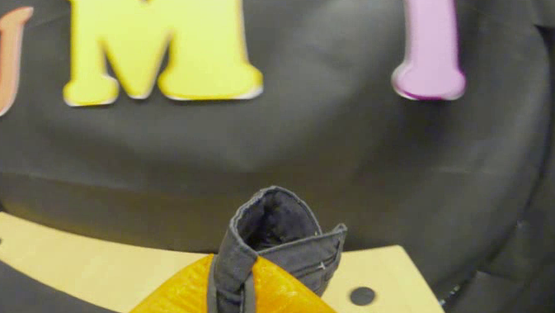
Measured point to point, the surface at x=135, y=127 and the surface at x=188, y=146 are 90 millimetres apart.
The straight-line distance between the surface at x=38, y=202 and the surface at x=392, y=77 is 728 millimetres.
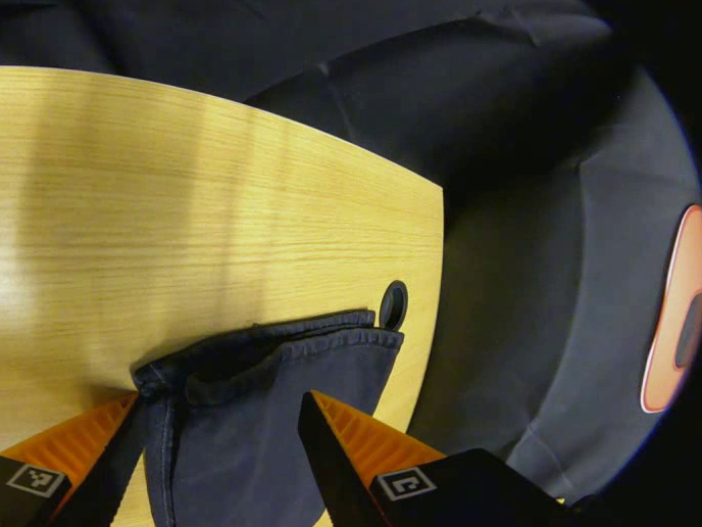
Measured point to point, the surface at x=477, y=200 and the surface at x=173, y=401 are 398 millimetres apart.
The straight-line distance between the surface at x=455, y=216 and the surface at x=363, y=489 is 388 millimetres.
